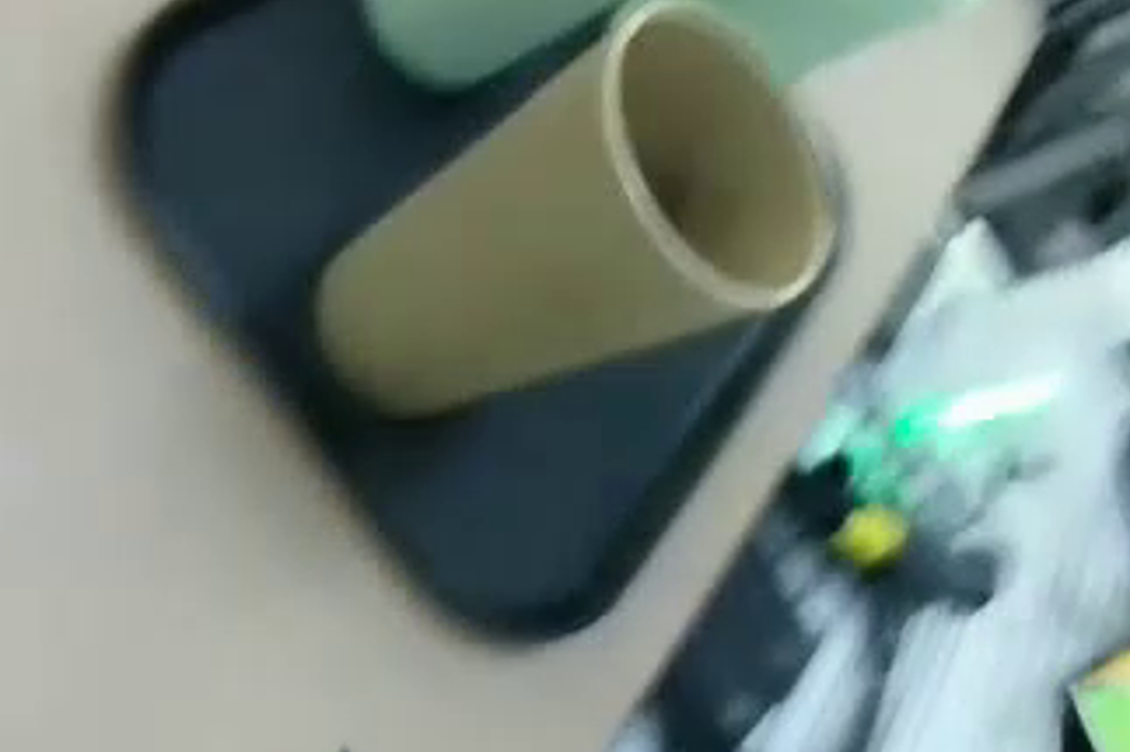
**For a 200 millimeters opening, is the tan cup near (568, 218) narrow enough? Return a boolean.**
True

